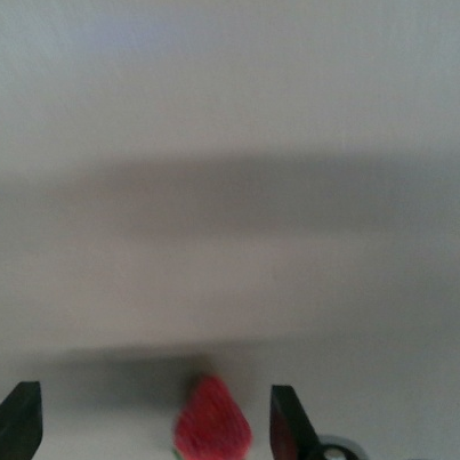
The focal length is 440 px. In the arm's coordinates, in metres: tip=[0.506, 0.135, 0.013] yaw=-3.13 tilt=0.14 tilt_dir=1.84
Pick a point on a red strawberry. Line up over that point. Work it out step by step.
Red strawberry: pixel (212, 435)
Spot straight below the gripper: (160, 371)
Offset right in the image: about 0.021 m
Offset up in the image: about -0.016 m
Image right, in the arm's axes = (cos(yaw), sin(yaw)) = (cos(-3.13), sin(-3.13)) = (-1.000, -0.012)
Image up, in the arm's axes = (-sin(yaw), cos(yaw)) = (0.012, -1.000)
Move = offset right * image right + offset up * image up = 0.021 * (-1.000, -0.012) + (-0.016) * (0.012, -1.000) = (-0.021, 0.016) m
Target = tip + move = (0.506, 0.135) + (-0.021, 0.016) = (0.485, 0.151) m
Length of the move = sqrt((-0.021)^2 + 0.016^2) = 0.026 m
Lined up before moving (within 0.02 m)? 0.026 >= 0.02, so no
